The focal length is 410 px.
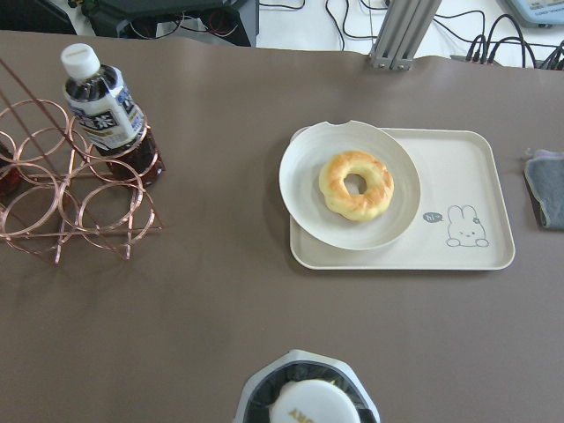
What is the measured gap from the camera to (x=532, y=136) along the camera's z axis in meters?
0.65

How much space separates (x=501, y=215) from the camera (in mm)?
584

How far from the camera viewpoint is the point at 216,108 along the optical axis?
62.5 cm

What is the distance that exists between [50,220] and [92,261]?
8.2 centimetres

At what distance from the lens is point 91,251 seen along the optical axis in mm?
526

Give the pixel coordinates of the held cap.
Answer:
[308,404]

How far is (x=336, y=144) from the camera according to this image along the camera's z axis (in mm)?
600

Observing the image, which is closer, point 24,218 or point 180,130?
point 24,218

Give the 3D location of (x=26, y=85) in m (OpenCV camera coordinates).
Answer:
(-0.389, -0.196, 0.621)

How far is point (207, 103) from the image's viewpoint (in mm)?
628

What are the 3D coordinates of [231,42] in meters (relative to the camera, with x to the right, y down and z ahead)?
(-0.099, -0.333, 0.796)

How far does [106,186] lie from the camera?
0.56 meters

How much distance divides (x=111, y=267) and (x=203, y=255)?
11.5cm

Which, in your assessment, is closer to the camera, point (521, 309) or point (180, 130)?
point (521, 309)

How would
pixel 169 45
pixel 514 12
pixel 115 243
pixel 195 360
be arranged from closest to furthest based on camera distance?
1. pixel 195 360
2. pixel 115 243
3. pixel 169 45
4. pixel 514 12

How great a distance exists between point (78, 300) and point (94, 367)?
0.274ft

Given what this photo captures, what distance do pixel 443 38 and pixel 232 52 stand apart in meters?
0.48

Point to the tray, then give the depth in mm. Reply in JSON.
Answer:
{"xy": [448, 180], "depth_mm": 605}

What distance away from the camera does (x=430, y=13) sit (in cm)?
58.2
